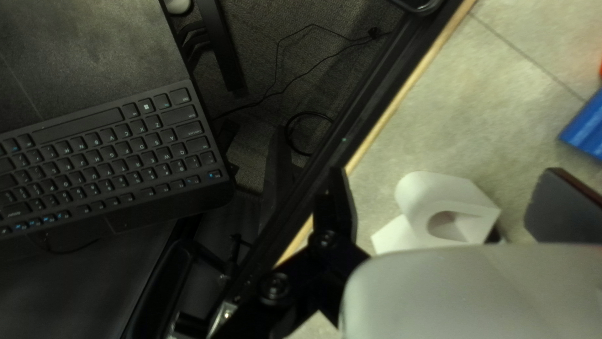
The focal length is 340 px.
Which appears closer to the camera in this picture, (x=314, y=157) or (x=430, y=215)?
(x=430, y=215)

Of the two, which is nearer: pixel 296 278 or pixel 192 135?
pixel 296 278

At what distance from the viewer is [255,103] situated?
1.123 metres

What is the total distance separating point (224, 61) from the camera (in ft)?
3.375

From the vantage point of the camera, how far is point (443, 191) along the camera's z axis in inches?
8.39

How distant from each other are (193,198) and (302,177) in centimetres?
23.8

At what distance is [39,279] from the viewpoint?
64.9 cm

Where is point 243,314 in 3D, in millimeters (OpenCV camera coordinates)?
(-16, 39, 91)

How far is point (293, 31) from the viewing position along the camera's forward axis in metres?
1.023

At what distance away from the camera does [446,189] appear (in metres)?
0.215

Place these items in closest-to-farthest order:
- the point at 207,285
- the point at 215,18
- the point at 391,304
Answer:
the point at 391,304, the point at 207,285, the point at 215,18

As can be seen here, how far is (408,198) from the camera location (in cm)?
22.0

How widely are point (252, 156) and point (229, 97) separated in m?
0.227

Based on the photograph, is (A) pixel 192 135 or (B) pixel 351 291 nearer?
(B) pixel 351 291

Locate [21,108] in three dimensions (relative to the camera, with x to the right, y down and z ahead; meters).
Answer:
(-0.316, -0.069, 0.378)

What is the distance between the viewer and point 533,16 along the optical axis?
195 mm

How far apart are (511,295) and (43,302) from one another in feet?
2.582

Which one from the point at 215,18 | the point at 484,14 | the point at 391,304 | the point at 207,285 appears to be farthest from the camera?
the point at 215,18

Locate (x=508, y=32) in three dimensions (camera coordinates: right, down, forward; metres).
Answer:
(0.122, -0.081, 0.198)

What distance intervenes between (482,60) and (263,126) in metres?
0.991

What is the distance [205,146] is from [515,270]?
358mm

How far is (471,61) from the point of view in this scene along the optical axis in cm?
20.5

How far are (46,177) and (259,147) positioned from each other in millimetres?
812
